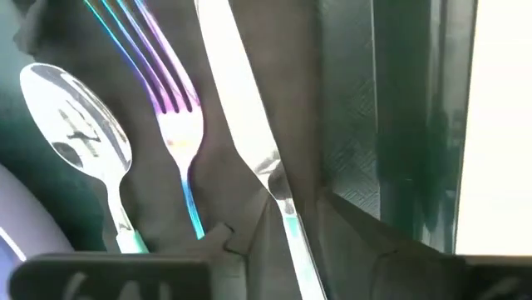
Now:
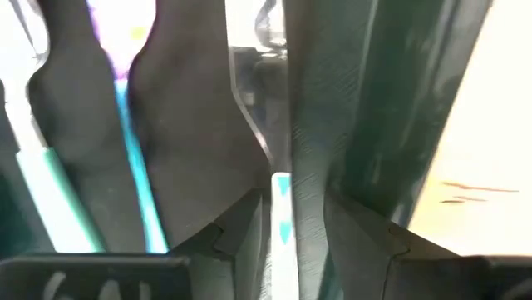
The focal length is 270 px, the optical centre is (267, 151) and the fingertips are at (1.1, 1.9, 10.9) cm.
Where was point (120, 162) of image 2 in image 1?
[188, 235]
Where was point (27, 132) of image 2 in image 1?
[119, 218]
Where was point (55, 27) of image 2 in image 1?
[135, 146]
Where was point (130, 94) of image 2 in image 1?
[190, 182]
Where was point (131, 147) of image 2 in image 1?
[194, 217]
